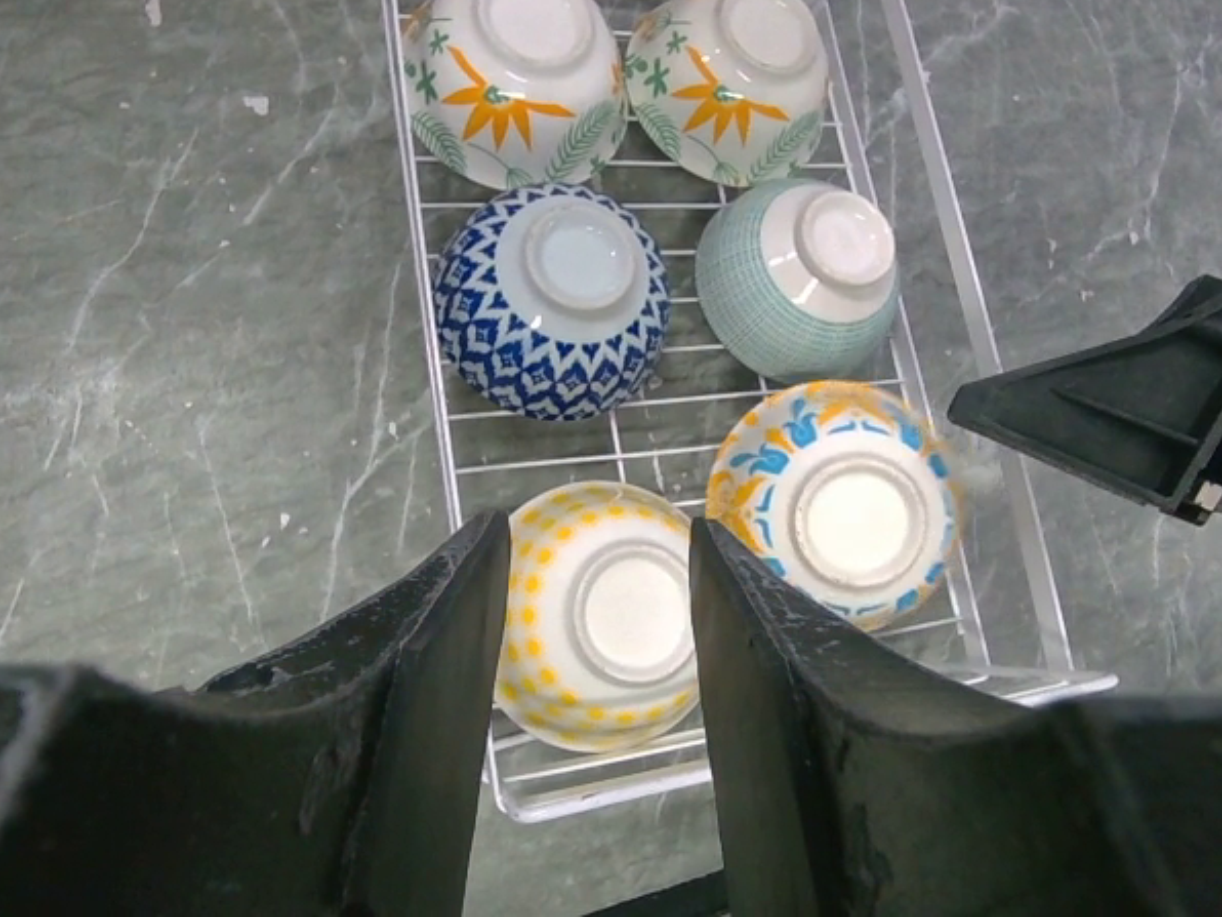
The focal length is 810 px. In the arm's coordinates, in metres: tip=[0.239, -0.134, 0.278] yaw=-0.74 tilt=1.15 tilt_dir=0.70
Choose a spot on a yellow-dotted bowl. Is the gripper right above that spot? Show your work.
Yellow-dotted bowl: at (595, 669)
Going straight down, the gripper lands at: (457, 601)
Offset right in the image ≈ 0.045 m
Offset up in the image ≈ -0.030 m
Image right, in the arm's axes = (cos(yaw), sin(yaw)) = (cos(-0.74), sin(-0.74)) = (0.738, -0.674)
Image up, in the arm's axes = (-sin(yaw), cos(yaw)) = (0.674, 0.738)
Move = offset right · image right + offset up · image up = 0.045 · (0.738, -0.674) + (-0.030) · (0.674, 0.738) = (0.013, -0.052) m
Goal = tip + move = (0.239, -0.134) + (0.013, -0.052) = (0.252, -0.186) m
Distance to move = √(0.013² + (-0.052)²) = 0.054 m
Lined up (within 0.02 m)? 0.054 ≥ 0.02, so no
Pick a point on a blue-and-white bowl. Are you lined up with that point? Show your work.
Blue-and-white bowl: at (550, 282)
Going straight down, the gripper lands at: (457, 601)
Offset right in the image ≈ 0.021 m
Offset up in the image ≈ 0.126 m
Image right, in the arm's axes = (cos(yaw), sin(yaw)) = (cos(-0.74), sin(-0.74)) = (0.738, -0.674)
Image up, in the arm's axes = (-sin(yaw), cos(yaw)) = (0.674, 0.738)
Move = offset right · image right + offset up · image up = 0.021 · (0.738, -0.674) + 0.126 · (0.674, 0.738) = (0.100, 0.079) m
Goal = tip + move = (0.239, -0.134) + (0.100, 0.079) = (0.339, -0.055) m
Distance to move = √(0.100² + 0.079²) = 0.127 m
Lined up (within 0.02 m)? 0.127 ≥ 0.02, so no
